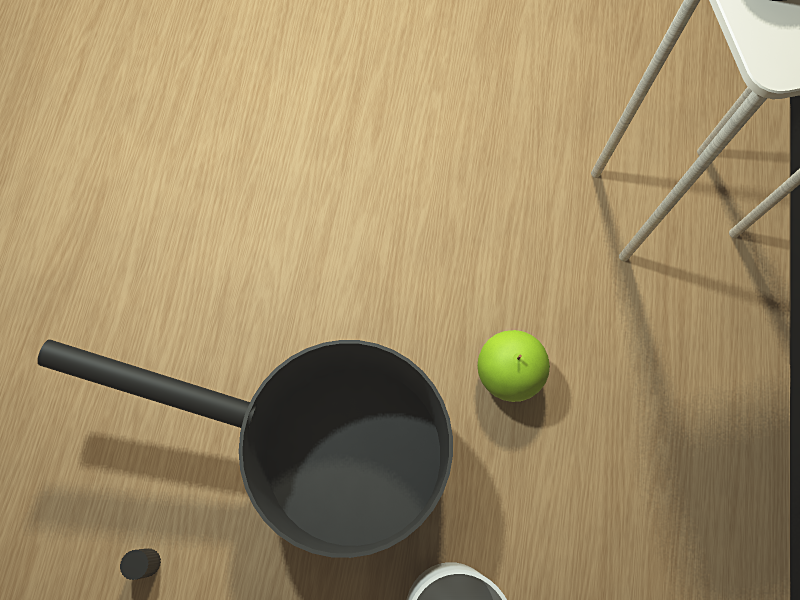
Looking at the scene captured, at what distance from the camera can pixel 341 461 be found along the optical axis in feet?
2.095

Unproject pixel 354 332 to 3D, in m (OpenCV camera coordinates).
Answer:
(-0.044, 0.032, 0.679)

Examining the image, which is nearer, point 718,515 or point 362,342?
point 362,342

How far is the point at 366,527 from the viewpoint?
621 mm

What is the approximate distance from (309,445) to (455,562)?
0.546ft

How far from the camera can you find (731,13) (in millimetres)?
430

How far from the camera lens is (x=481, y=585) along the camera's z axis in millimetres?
606

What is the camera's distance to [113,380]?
1.810ft

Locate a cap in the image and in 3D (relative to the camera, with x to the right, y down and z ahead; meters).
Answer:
(140,563), at (-0.218, 0.221, 0.587)

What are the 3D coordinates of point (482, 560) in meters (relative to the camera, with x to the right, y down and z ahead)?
(0.073, 0.230, 0.616)

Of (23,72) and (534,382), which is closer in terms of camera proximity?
(534,382)

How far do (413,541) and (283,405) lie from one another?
0.170 meters

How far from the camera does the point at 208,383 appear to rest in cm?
66.5

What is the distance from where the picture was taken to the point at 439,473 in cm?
62.1

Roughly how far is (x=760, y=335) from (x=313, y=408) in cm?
43.6

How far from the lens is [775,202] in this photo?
62.8 centimetres

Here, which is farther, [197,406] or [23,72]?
[23,72]

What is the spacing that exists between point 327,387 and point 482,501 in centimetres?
17.6
